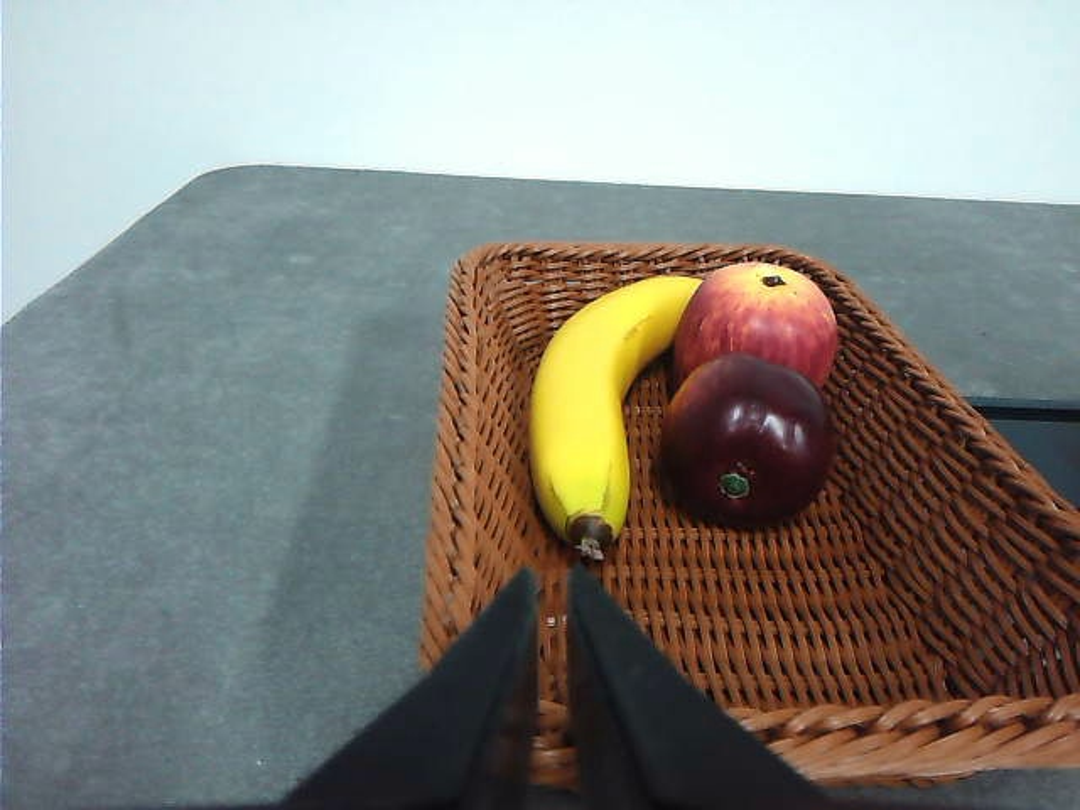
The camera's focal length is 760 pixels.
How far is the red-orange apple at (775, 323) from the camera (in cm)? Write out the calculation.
Physical size ≈ 6.7 cm
Opposite edges: (681, 319), (838, 326)
Apparent size = √((838 − 681)² + (326 − 319)²) = 157 px
Depth = focal length × physical size / apparent size = 760 × 6.7 / 157 = 32.4 cm
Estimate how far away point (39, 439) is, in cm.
34.0
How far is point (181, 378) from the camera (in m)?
0.388
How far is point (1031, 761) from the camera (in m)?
0.165
